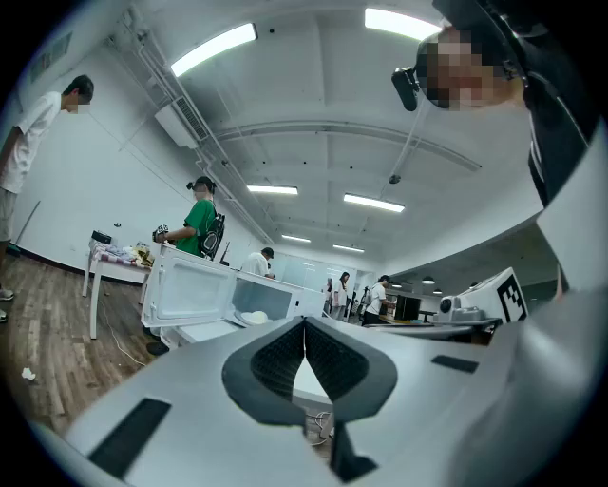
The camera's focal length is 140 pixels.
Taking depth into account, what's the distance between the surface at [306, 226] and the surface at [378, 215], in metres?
2.91 m
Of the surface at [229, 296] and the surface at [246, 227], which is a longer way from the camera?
The surface at [246, 227]
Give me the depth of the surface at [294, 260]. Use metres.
5.40 m
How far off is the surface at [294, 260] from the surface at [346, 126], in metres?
4.46 m
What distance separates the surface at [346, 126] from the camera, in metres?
1.74 m
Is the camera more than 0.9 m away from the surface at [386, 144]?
Yes
